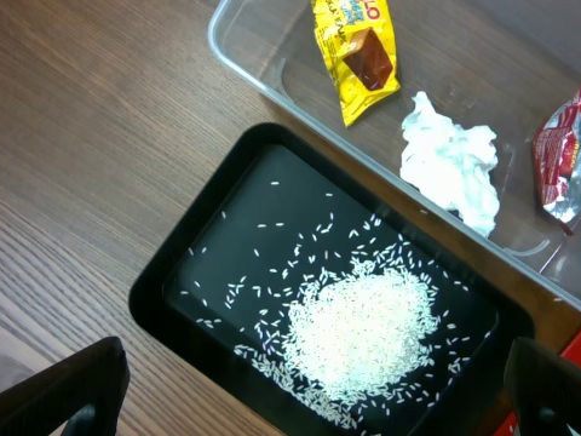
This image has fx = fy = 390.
> To get my fingers lined up with the black tray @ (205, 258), which way and how far do I move sideways in cm? Reply in plain English.
Estimate: 9.8 cm left.
> Does aligning the hand with the red wrapper @ (576, 139) involve moving right? Yes or no?
Yes
> How far left/right, up/down and in/out from the fingertips is the yellow wrapper @ (345, 17) in cm? Reply in plain English.
1.7 cm right, 7.8 cm up and 23.4 cm forward.
> Tell the distance of the fingers tips to the tissue. (in cm) Reply in plain English.
Estimated at 23.9 cm.
> Forward distance along the gripper's pointing direction, fingertips to the red wrapper @ (576, 139) in cm? Reply in plain English.
20.4 cm from the fingertips.
